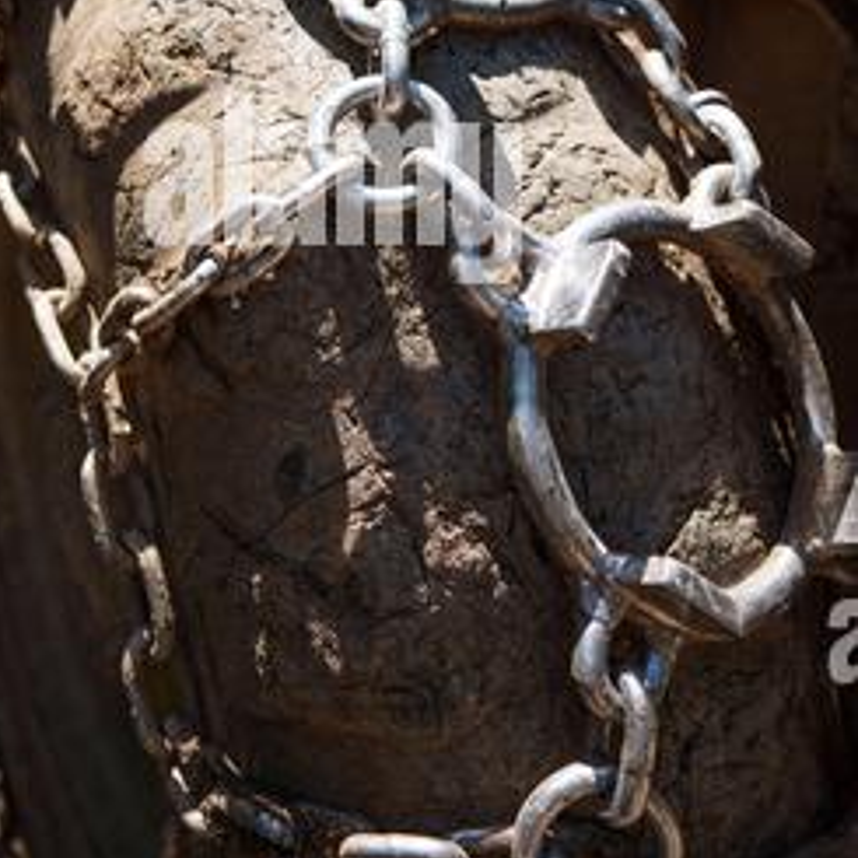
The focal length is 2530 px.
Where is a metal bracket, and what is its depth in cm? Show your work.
Pixel: (754, 239)
Endpoints: (695, 211), (807, 267)
Apparent size = √((807 - 695)² + (267 - 211)²) = 125 px
Physical size ≈ 7.4 cm
Depth = focal length × physical size / apparent size = 2530 × 7.4 / 125 = 149.8 cm
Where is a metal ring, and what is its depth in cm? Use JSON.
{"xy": [548, 817], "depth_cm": 143.9}
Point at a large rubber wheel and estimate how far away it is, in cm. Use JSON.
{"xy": [36, 586], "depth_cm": 241.9}
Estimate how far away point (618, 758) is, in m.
1.456
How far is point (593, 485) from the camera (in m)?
1.486
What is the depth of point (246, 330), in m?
1.525
